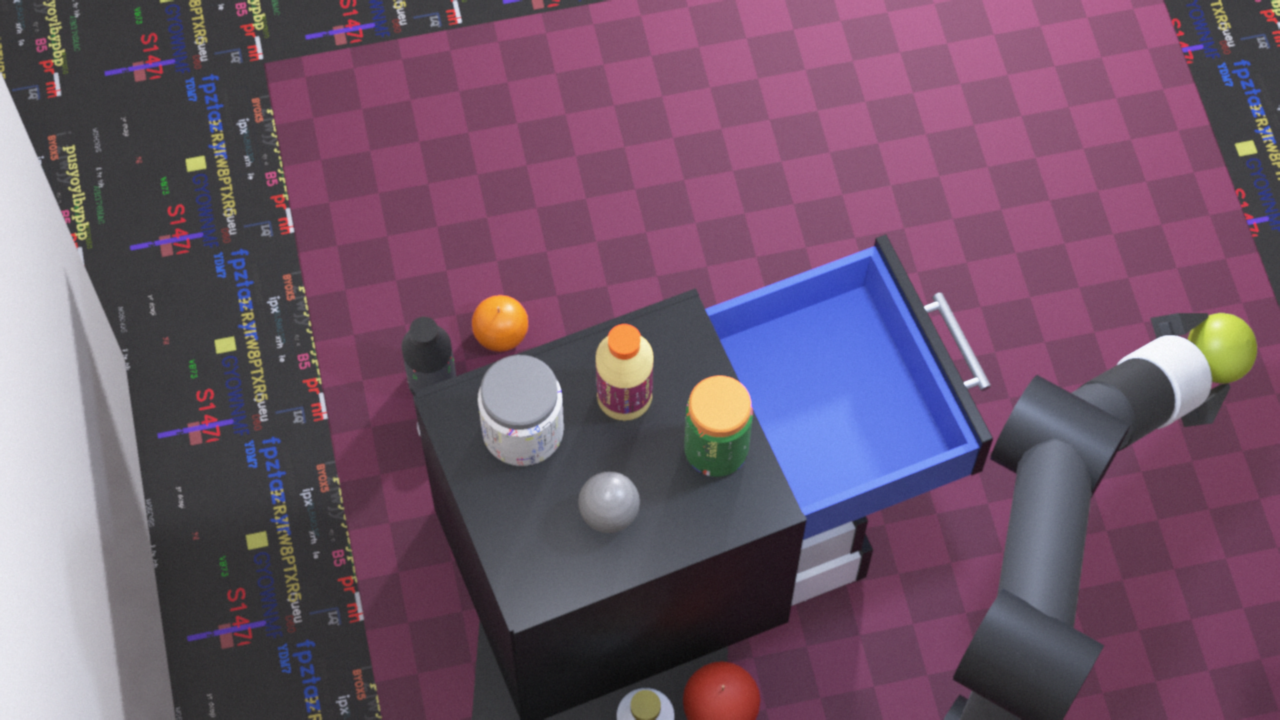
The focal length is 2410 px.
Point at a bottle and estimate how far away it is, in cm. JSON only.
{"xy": [427, 354], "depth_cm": 253.9}
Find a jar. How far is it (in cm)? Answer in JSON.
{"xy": [521, 410], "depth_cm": 220.7}
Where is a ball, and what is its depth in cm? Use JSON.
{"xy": [609, 502], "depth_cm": 221.1}
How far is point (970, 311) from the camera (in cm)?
268.1
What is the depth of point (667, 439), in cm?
229.8
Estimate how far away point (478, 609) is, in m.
2.482
